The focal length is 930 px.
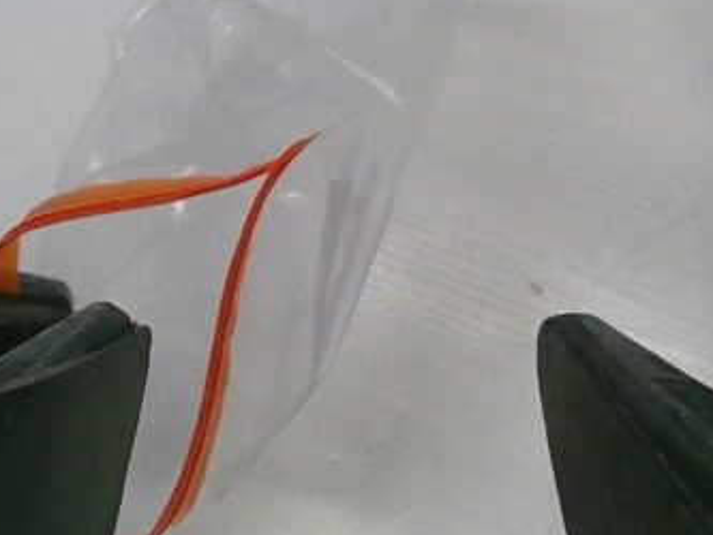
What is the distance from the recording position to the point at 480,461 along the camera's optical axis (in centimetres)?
40.3

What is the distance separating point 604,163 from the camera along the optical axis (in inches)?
16.28

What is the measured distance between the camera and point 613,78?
42.0 cm

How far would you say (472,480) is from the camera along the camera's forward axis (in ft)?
1.318

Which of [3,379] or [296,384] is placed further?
[296,384]

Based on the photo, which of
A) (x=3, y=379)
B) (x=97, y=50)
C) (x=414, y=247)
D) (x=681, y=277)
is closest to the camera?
(x=3, y=379)

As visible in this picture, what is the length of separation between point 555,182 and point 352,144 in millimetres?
99

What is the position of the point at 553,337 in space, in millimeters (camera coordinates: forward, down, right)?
(143, 11, 30)

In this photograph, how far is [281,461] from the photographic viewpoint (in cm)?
42.9

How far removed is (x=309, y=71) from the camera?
0.461 meters

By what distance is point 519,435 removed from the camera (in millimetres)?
400

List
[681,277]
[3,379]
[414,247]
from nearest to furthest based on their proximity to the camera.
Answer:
1. [3,379]
2. [681,277]
3. [414,247]

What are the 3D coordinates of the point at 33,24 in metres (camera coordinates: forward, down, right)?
(0.526, -0.141, -0.187)

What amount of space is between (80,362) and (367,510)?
313 millimetres

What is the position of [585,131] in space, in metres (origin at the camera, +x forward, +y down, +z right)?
(0.419, -0.062, 0.105)

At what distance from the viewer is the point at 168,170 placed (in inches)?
18.55

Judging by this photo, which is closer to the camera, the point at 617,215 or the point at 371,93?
the point at 617,215

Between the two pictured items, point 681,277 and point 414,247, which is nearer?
point 681,277

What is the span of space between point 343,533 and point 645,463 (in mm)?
333

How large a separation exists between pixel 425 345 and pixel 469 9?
0.166 m

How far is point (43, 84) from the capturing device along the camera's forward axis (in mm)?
514

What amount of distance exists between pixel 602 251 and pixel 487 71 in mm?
103

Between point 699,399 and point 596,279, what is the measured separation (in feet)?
1.015
